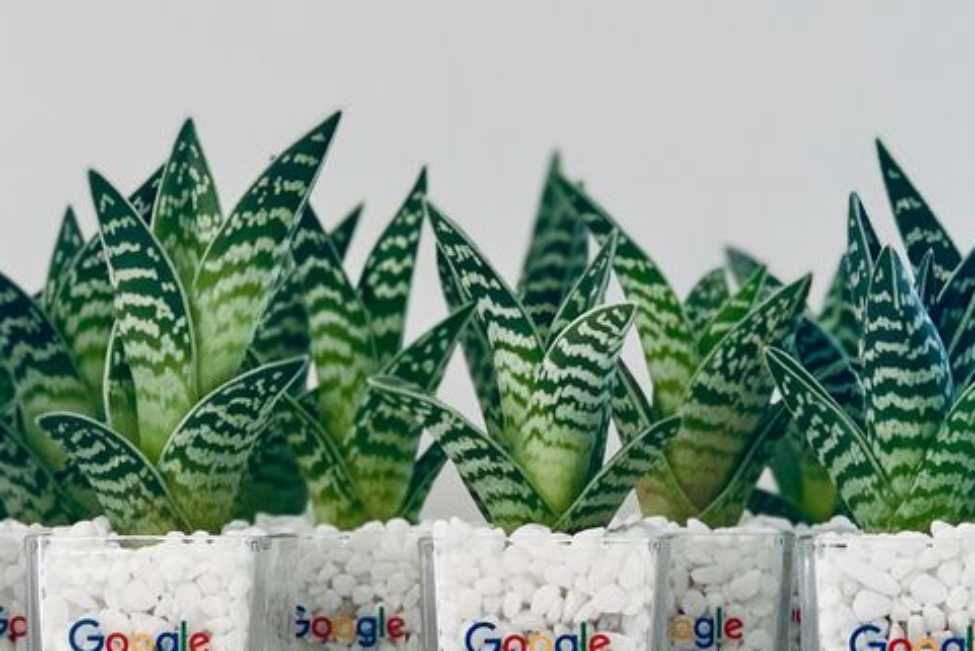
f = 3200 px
Based on this photo, what's the distance between the aloe plant @ x=144, y=351 and the variegated leaf @ x=148, y=319? Answer: 1.0 centimeters
Give me the direct distance from the spot at pixel x=357, y=526 to the potted plant @ x=161, y=483. Answer: 9.5 centimeters
Can you tell how far the variegated leaf @ x=148, y=319 is from the camera? Answer: 95.3 centimeters
Need depth of the potted plant @ x=161, y=483 from the camera. Answer: 94.7 centimeters
Say the depth of the spot at pixel x=357, y=526. Answer: 102.4 centimeters
Is the spot at pixel x=185, y=591 in excess of 50 centimeters from the lens? Reply YES or NO. Answer: YES
what depth is the aloe plant @ x=144, y=351 at Answer: 95.7 centimeters
How far from the spot at pixel x=369, y=339 is the spot at pixel x=39, y=345? Answer: 10.6 centimeters
